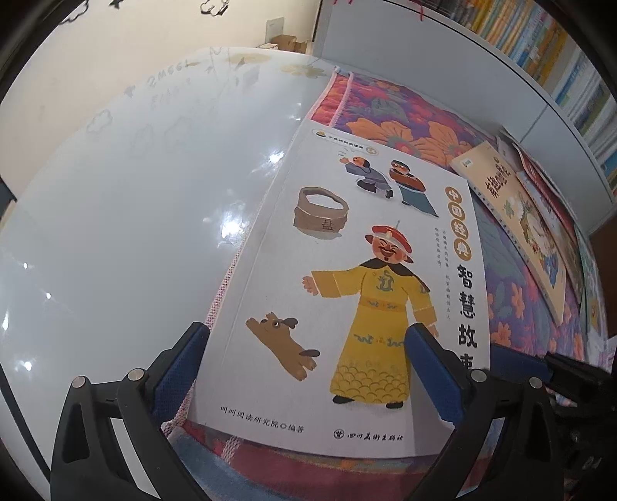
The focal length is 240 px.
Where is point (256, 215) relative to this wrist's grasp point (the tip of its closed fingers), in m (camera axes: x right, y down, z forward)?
(-0.030, -0.060, 0.010)

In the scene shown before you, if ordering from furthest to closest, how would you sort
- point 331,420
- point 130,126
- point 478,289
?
1. point 130,126
2. point 478,289
3. point 331,420

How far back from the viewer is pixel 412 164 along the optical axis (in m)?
0.18

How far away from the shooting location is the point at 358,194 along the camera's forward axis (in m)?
0.15

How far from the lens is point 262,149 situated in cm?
17.5

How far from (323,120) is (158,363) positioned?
8.90 inches

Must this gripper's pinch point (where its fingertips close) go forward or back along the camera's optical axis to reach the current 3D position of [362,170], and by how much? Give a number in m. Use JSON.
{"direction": "forward", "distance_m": 0.036}

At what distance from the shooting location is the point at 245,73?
0.27 metres

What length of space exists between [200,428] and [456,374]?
4.36 inches

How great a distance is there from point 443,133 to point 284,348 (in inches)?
11.92

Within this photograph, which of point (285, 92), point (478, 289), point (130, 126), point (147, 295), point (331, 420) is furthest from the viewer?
point (285, 92)

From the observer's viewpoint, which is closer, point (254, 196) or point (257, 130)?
point (254, 196)

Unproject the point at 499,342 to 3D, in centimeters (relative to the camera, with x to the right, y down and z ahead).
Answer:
(13.8, 6.1, 11.9)

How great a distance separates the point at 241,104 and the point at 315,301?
226mm

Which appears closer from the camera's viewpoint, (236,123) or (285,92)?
(236,123)

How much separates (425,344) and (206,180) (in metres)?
0.17

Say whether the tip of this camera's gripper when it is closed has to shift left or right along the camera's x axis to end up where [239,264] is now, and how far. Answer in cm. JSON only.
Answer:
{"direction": "left", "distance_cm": 3.4}

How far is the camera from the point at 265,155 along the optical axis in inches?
6.75

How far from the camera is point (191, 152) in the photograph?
0.546 feet

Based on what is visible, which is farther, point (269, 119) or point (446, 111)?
point (446, 111)

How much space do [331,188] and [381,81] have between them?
29.9 centimetres

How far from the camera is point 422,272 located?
0.434 feet

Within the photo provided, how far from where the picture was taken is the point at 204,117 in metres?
0.20

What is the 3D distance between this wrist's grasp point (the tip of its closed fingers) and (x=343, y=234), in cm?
5.3

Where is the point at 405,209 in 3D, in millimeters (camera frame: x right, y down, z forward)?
(70, -33, 154)

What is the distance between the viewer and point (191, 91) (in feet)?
0.75

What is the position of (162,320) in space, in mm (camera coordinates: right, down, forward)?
(-77, 34, 106)
